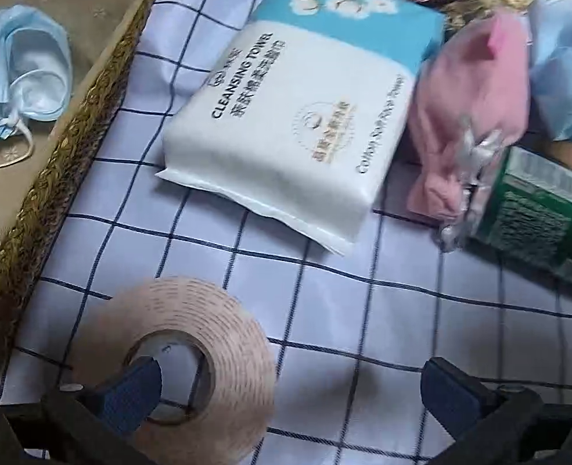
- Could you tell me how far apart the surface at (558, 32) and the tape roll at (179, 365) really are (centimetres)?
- Approx. 24.1 cm.
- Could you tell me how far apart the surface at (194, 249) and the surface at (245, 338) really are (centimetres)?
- Approx. 5.7 cm.
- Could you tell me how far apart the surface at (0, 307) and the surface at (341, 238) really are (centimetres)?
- Approx. 14.0 cm.
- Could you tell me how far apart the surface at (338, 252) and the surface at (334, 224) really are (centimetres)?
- Approx. 1.2 cm.
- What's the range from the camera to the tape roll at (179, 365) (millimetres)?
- Approx. 181 mm.
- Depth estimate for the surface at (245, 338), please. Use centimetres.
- Approx. 17.1 cm.
